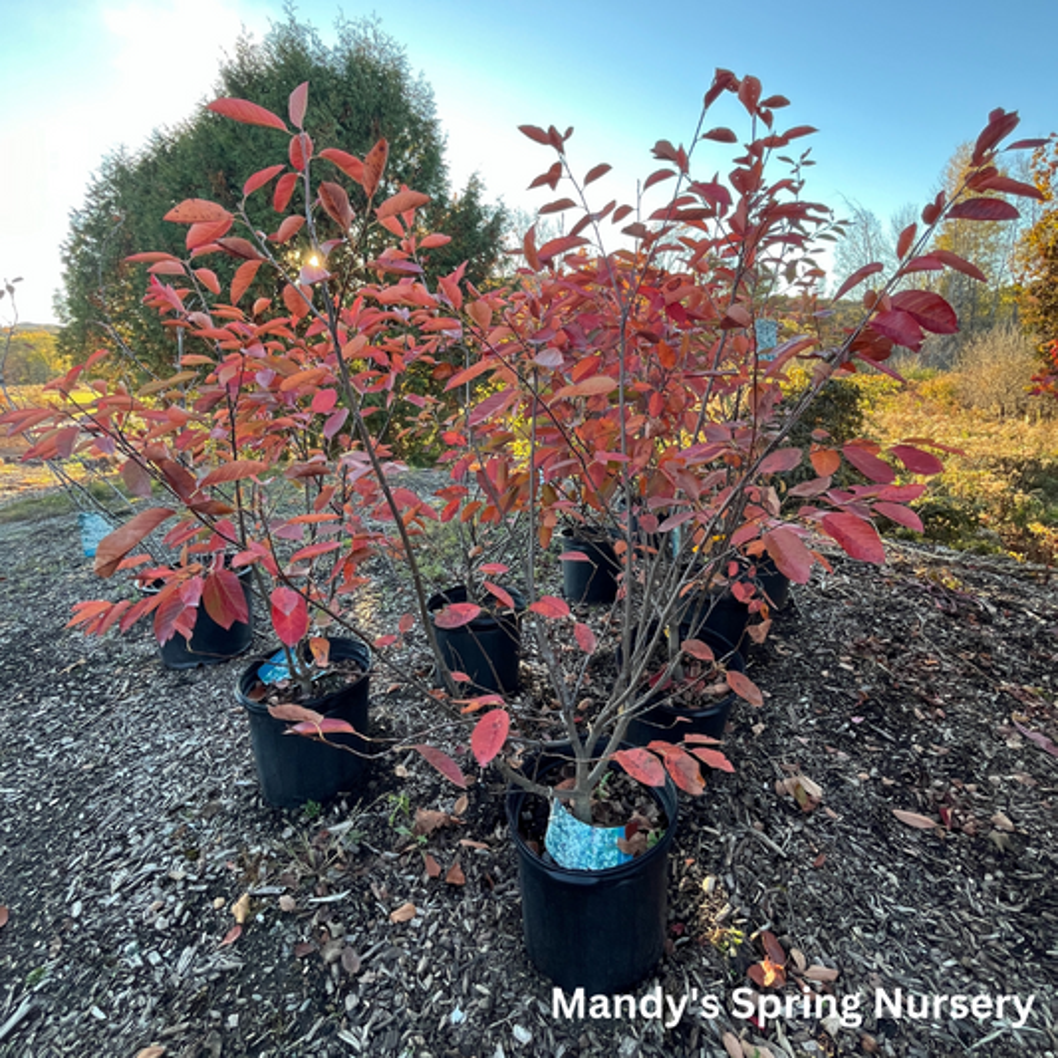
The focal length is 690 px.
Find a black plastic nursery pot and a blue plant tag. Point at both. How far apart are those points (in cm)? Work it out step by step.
Black plastic nursery pot: at (594, 906), depth ≈ 105.5 cm
Blue plant tag: at (582, 842), depth ≈ 112.2 cm
Gap in the image plane ≈ 6.8 cm
Depth gap = 112.2 − 105.5 = 6.7 cm
Total distance = √(gap in the image plane² + depth gap²) = √(6.8² + 6.7²) = 9.5 cm
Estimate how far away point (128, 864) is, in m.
1.39
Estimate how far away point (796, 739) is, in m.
1.64
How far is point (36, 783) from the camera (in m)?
1.64
